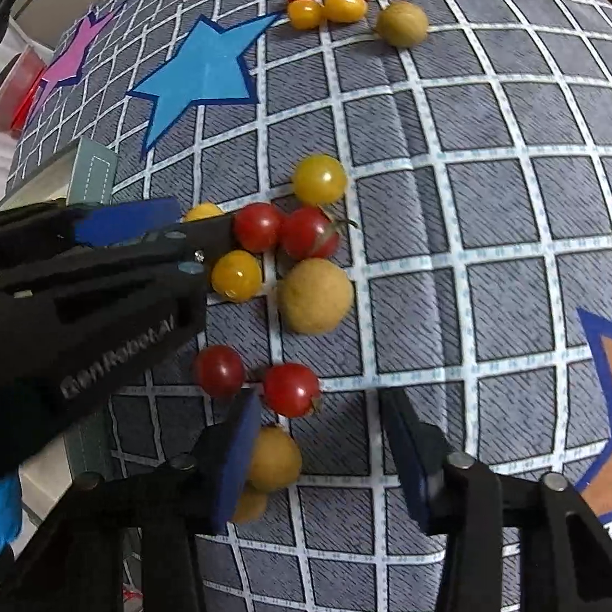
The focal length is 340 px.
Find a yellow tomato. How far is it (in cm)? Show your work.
Pixel: (235, 276)
Endpoints: (216, 262), (259, 288)
Span in pixels = sqrt((259 - 216)^2 + (288 - 262)^2) = 50 px
Physical span ≈ 2.1 cm
Distance from the camera = focal length * physical span / span in pixels = 340 * 2.1 / 50 = 14.3 cm
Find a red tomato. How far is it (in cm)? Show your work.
Pixel: (290, 384)
Endpoints: (291, 363), (291, 417)
Span in pixels = 417 - 363 = 54 px
Physical span ≈ 2.1 cm
Distance from the camera = focal length * physical span / span in pixels = 340 * 2.1 / 54 = 13.2 cm
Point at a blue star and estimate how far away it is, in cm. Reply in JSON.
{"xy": [205, 72], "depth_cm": 16.5}
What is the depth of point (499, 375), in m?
0.113
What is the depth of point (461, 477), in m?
0.069
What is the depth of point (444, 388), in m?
0.120
